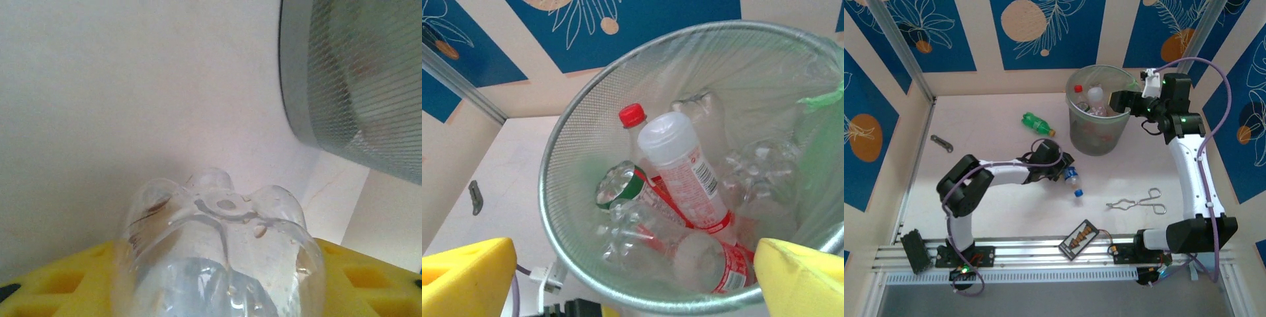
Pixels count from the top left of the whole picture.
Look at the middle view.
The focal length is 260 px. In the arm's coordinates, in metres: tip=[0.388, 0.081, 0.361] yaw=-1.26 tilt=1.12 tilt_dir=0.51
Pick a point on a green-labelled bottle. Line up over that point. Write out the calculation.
Green-labelled bottle: pixel (620, 188)
Where the gripper would land: (684, 285)
Gap right in the picture ≈ -0.066 m
Gap up in the picture ≈ 0.100 m
Picture right, in the arm's axes = (cos(yaw), sin(yaw)) = (cos(-1.26), sin(-1.26)) = (0.306, -0.952)
Picture up, in the arm's axes = (-sin(yaw), cos(yaw)) = (0.952, 0.306)
Move = gap right · picture right + gap up · picture up = -0.066 · (0.306, -0.952) + 0.100 · (0.952, 0.306) = (0.075, 0.093) m
New position = tip + move = (0.388, 0.081) + (0.075, 0.093) = (0.463, 0.174) m
Length of the move = √(0.075² + 0.093²) = 0.119 m
Lined up before moving (within 0.02 m)? 0.119 ≥ 0.02, so no
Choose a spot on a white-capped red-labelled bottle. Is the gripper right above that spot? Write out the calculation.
White-capped red-labelled bottle: pixel (682, 165)
Where the gripper would land: (684, 285)
Gap right in the picture ≈ 0.000 m
Gap up in the picture ≈ 0.109 m
Picture right, in the arm's axes = (cos(yaw), sin(yaw)) = (cos(-1.26), sin(-1.26)) = (0.306, -0.952)
Picture up, in the arm's axes = (-sin(yaw), cos(yaw)) = (0.952, 0.306)
Move = gap right · picture right + gap up · picture up = 0.000 · (0.306, -0.952) + 0.109 · (0.952, 0.306) = (0.104, 0.033) m
New position = tip + move = (0.388, 0.081) + (0.104, 0.033) = (0.492, 0.114) m
Length of the move = √(0.104² + 0.033²) = 0.109 m
Lined up (within 0.02 m)? 0.109 ≥ 0.02, so no
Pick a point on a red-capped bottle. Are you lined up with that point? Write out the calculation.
Red-capped bottle: pixel (633, 115)
Where the gripper would land: (684, 285)
Gap right in the picture ≈ -0.047 m
Gap up in the picture ≈ 0.186 m
Picture right, in the arm's axes = (cos(yaw), sin(yaw)) = (cos(-1.26), sin(-1.26)) = (0.306, -0.952)
Picture up, in the arm's axes = (-sin(yaw), cos(yaw)) = (0.952, 0.306)
Move = gap right · picture right + gap up · picture up = -0.047 · (0.306, -0.952) + 0.186 · (0.952, 0.306) = (0.163, 0.102) m
New position = tip + move = (0.388, 0.081) + (0.163, 0.102) = (0.551, 0.183) m
Length of the move = √(0.163² + 0.102²) = 0.192 m
Lined up (within 0.02 m)? 0.192 ≥ 0.02, so no
